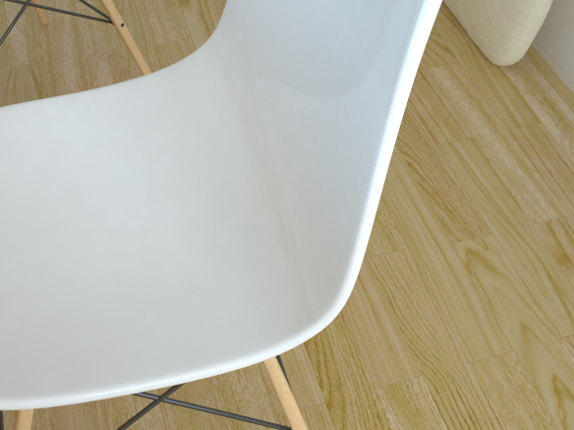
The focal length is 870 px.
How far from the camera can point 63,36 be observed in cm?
187

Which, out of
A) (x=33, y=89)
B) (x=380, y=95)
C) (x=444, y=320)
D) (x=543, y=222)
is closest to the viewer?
(x=380, y=95)

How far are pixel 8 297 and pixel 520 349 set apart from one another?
0.82 metres

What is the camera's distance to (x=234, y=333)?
0.80 metres

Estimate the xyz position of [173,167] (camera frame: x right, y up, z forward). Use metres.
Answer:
(-0.13, 0.05, 0.97)

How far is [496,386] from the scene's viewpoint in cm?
132

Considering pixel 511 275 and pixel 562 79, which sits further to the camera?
pixel 562 79

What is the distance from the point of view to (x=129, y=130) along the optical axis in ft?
3.28

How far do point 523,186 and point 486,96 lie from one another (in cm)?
25

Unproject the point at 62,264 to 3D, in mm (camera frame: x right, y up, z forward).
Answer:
(-224, -48, 882)

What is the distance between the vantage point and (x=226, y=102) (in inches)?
39.3

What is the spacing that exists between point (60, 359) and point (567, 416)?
31.4 inches

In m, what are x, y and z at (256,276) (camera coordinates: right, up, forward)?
(-0.03, -0.06, 0.85)

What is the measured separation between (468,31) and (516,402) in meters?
0.89

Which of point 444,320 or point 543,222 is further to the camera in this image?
point 543,222

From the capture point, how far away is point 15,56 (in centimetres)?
182

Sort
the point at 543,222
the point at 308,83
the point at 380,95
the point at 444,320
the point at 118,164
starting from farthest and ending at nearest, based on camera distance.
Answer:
1. the point at 543,222
2. the point at 444,320
3. the point at 118,164
4. the point at 308,83
5. the point at 380,95

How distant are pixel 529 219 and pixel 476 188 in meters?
0.11

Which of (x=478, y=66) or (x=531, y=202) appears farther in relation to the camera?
(x=478, y=66)

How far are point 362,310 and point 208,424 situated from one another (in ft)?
0.99

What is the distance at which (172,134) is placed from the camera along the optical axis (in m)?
1.00

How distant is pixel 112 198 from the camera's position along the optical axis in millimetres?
946

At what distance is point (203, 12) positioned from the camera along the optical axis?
1939 millimetres
